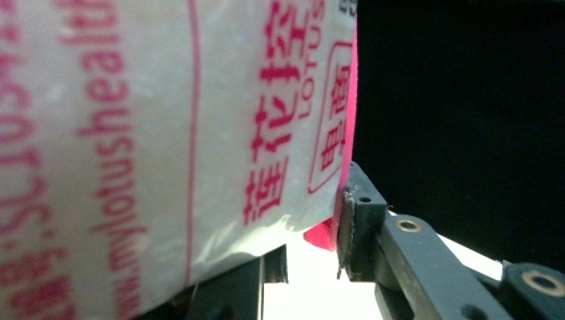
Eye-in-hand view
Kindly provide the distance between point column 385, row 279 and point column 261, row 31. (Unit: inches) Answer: 3 inches.
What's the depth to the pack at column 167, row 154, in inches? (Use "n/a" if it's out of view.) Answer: 2 inches.
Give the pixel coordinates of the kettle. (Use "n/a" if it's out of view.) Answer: n/a
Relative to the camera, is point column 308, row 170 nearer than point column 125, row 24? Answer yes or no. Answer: No.
